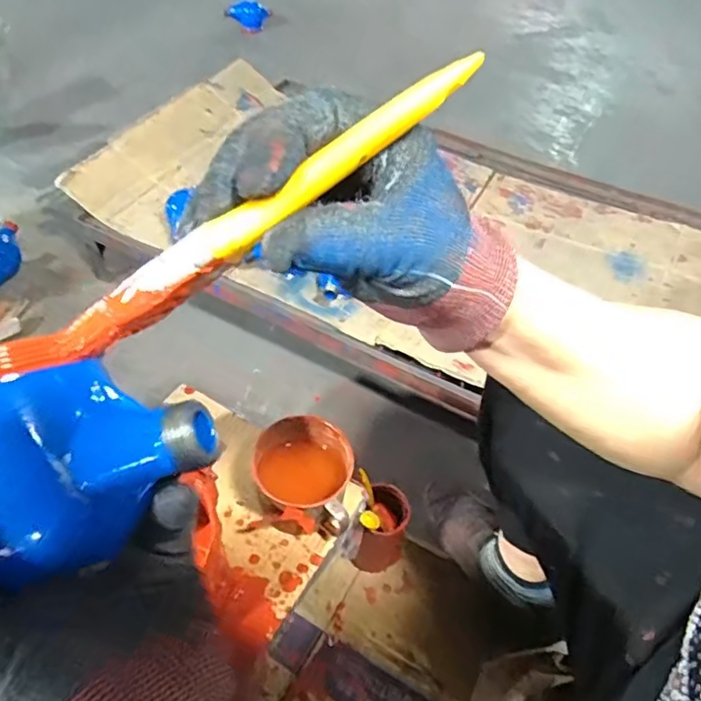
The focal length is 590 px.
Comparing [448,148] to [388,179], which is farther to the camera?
[448,148]

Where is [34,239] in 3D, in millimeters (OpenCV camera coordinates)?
(-683, -239, 1256)

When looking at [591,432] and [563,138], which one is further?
[563,138]

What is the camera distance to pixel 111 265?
116.6cm

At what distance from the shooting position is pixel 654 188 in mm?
2386

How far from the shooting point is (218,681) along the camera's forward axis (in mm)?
205

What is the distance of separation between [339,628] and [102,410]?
2.050 feet

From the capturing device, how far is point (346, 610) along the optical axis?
0.753m

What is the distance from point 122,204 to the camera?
1.118 metres

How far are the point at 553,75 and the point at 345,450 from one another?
1.908 m

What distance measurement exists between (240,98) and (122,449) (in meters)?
1.332

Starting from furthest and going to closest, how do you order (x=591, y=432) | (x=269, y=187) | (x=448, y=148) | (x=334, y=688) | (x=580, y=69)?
(x=580, y=69), (x=448, y=148), (x=334, y=688), (x=591, y=432), (x=269, y=187)

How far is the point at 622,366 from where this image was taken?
332 millimetres

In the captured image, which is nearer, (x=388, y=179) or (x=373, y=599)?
(x=388, y=179)

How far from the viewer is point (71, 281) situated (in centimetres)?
115.4

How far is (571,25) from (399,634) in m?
2.479

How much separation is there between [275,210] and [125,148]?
1.111m

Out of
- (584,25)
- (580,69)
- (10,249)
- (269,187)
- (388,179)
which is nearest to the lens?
(269,187)

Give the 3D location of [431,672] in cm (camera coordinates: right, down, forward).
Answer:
(9.9, 39.5, 71.5)

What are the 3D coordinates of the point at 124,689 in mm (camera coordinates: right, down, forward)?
(-72, 108, 183)

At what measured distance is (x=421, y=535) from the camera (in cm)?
85.0

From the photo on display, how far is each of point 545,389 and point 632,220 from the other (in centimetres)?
102.7

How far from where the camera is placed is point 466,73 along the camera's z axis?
0.210m
